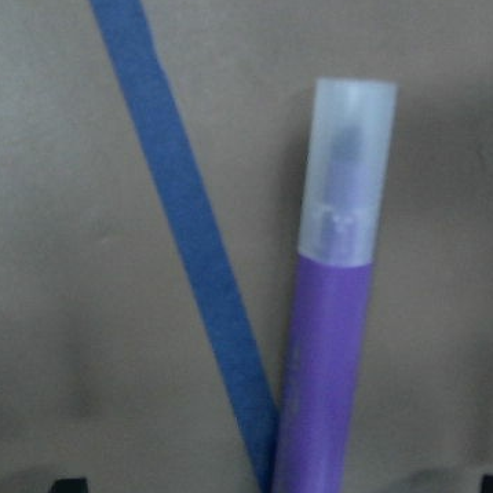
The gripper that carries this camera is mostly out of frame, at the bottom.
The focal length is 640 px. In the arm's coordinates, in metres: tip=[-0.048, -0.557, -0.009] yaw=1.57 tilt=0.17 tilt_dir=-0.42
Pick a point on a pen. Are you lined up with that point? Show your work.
Pen: pixel (324, 390)
Spot straight below the gripper: (286, 483)
Offset right in the picture: about 0.008 m
Offset up in the picture: about 0.033 m
Picture right, in the arm's axes = (cos(yaw), sin(yaw)) = (cos(1.57), sin(1.57)) = (0.001, 1.000)
Picture up, in the arm's axes = (-sin(yaw), cos(yaw)) = (-1.000, 0.001)
Move = offset right * picture right + offset up * picture up = 0.008 * (0.001, 1.000) + 0.033 * (-1.000, 0.001) = (-0.033, 0.008) m
Goal = tip + move = (-0.048, -0.557) + (-0.033, 0.008) = (-0.081, -0.549) m
Length of the move = sqrt((-0.033)^2 + 0.008^2) = 0.034 m
Lined up (within 0.02 m)? 0.034 >= 0.02, so no
